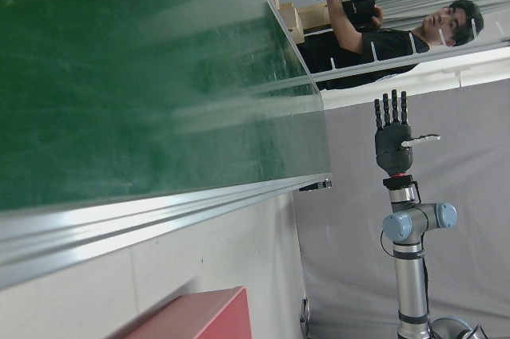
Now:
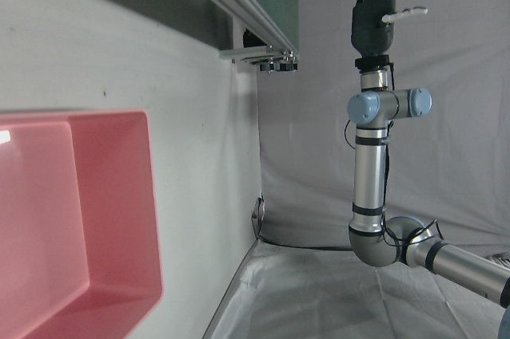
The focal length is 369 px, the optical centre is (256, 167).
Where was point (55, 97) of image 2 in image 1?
[178, 279]
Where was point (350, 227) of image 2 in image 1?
[399, 335]
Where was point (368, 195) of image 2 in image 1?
[412, 304]
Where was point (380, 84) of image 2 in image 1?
[407, 198]
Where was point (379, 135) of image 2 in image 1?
[415, 250]
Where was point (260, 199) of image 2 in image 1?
[305, 300]
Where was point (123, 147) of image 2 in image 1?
[228, 314]
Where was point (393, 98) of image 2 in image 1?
[422, 214]
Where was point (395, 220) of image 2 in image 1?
[440, 322]
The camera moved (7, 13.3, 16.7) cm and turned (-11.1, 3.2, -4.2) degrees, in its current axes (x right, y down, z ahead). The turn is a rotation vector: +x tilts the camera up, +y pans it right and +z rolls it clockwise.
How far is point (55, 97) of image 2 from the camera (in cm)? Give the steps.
In image 1: (178, 279)
Lens distortion: small
With the camera's turn undone = (178, 279) rotated by (11.1, -3.2, 4.2) degrees = (154, 199)
Parallax in y = 199 - 97 = 102 px
Pixels from centre = 199 - 167 = 32 px
Depth = (focal length · move down - pixels from centre · move ahead) / parallax = (369 · 13.3 - 32 · 16.7) / 102 = (4907.7 - 534.4) / 102 = 4373.3 / 102 = 42.9 cm
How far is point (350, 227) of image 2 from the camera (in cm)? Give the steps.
In image 1: (399, 335)
Lens distortion: small
With the camera's turn undone = (399, 335) rotated by (11.1, -3.2, 4.2) degrees = (358, 261)
Parallax in y = 261 - 227 = 34 px
Pixels from centre = 261 - 167 = 94 px
Depth = (focal length · move down - pixels from centre · move ahead) / parallax = (369 · 13.3 - 94 · 16.7) / 34 = (4907.7 - 1569.8) / 34 = 3337.9 / 34 = 98.2 cm
